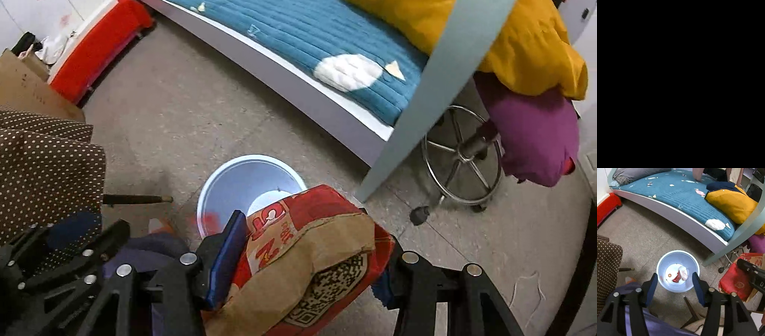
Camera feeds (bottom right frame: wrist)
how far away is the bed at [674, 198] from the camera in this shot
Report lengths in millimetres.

Somewhere near 419 mm.

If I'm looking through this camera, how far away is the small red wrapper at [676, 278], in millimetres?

The camera is 633 mm from the small red wrapper at [676, 278].

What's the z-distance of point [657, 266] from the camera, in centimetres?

Depth: 42.9 cm.

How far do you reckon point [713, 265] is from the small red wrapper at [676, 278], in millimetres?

They're about 380 mm apart.

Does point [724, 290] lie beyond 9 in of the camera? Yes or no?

No.

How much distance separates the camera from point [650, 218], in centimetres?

Depth: 87.3 cm.

